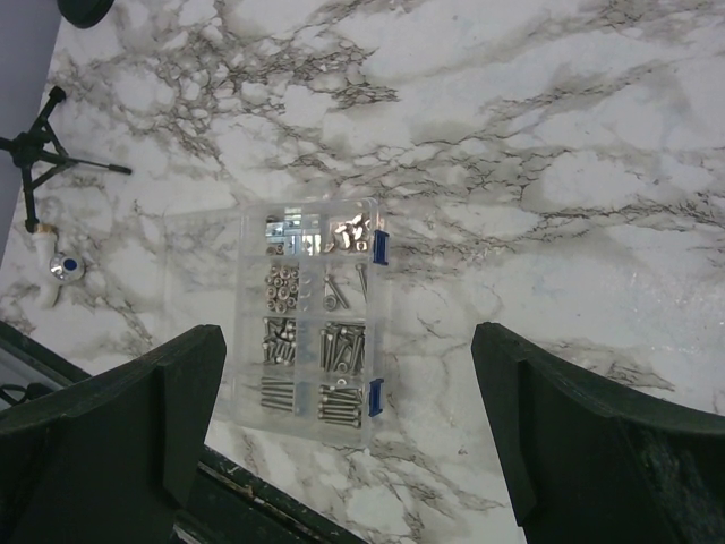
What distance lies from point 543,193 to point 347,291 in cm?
18.1

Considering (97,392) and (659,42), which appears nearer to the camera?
(97,392)

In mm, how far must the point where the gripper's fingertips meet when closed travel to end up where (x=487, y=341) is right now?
45

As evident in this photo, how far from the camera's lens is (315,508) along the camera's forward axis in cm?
39.9

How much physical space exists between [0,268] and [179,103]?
15.31 inches

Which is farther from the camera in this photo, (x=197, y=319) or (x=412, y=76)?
(x=197, y=319)

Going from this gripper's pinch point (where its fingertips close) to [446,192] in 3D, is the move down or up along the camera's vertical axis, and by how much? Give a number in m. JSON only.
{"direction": "up", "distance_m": 0.088}

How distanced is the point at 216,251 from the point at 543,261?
12.63 inches

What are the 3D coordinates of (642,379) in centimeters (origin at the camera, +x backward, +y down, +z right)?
(-30.3, 7.2, 19.1)

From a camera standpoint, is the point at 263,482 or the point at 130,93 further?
the point at 130,93

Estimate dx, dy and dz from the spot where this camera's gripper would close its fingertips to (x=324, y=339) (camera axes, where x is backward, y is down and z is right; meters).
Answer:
(-0.251, 0.039, -0.031)

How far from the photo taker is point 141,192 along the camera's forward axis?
52.6cm

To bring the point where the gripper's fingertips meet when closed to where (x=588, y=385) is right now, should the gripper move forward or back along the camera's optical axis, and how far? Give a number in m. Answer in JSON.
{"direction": "back", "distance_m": 0.062}

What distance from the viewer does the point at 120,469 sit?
8.6 centimetres

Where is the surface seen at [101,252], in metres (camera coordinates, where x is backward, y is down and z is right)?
(-0.548, -0.028, -0.328)

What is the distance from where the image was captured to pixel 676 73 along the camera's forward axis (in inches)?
12.11

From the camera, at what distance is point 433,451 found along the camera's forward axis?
359 millimetres

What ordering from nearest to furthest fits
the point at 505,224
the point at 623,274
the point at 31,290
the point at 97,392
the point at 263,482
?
the point at 97,392, the point at 623,274, the point at 505,224, the point at 263,482, the point at 31,290

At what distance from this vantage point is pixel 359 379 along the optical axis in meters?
0.38

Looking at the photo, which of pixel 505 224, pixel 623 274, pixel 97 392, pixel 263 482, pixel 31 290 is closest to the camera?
pixel 97 392

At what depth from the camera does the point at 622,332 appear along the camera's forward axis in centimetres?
31.0

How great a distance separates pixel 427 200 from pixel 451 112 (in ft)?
0.25

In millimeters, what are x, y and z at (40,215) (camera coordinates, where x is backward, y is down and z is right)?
(-608, -81, -450)

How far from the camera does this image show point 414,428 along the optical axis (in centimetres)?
36.8

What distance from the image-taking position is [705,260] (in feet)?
0.96

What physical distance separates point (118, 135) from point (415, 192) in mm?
403

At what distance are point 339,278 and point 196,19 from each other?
360mm
